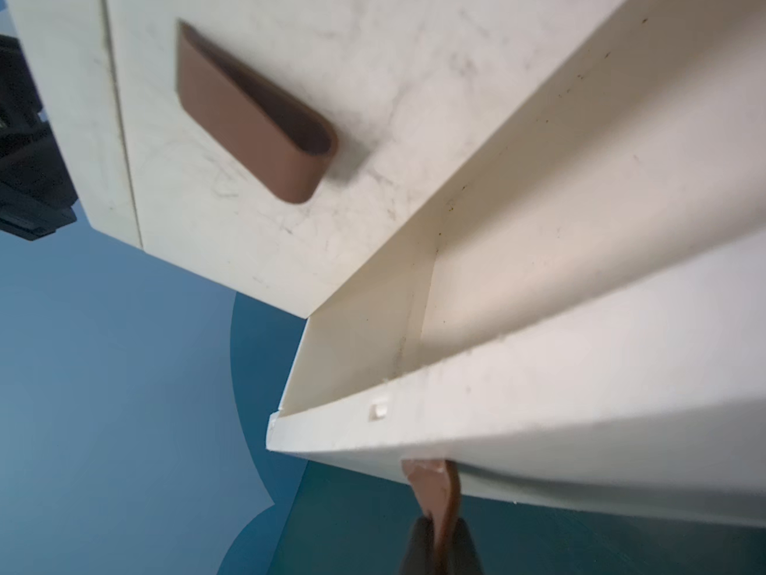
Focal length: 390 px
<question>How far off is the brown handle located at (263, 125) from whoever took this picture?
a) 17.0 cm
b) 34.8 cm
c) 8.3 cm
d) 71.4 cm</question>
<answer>c</answer>
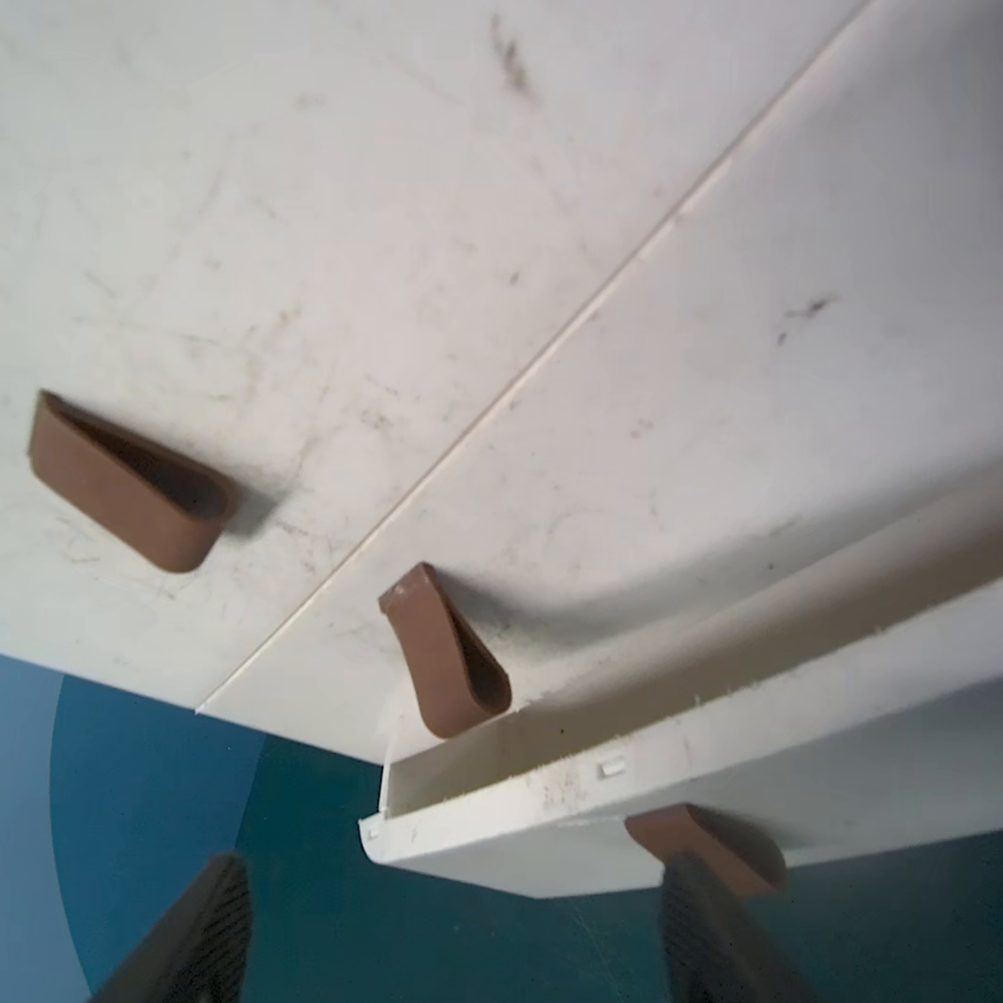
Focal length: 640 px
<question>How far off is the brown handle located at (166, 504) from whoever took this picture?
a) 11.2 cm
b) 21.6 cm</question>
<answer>a</answer>
